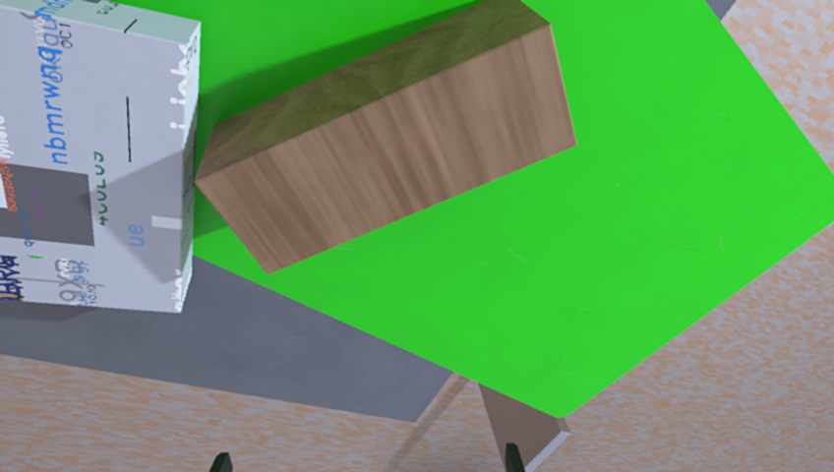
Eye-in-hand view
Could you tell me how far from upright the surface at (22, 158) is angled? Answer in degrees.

about 90°

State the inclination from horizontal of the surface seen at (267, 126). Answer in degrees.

about 90°

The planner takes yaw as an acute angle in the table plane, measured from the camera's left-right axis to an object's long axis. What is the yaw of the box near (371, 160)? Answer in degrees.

about 21°

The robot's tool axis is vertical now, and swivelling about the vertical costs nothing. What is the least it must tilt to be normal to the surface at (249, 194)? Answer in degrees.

about 0°

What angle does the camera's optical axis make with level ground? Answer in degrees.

about 52°

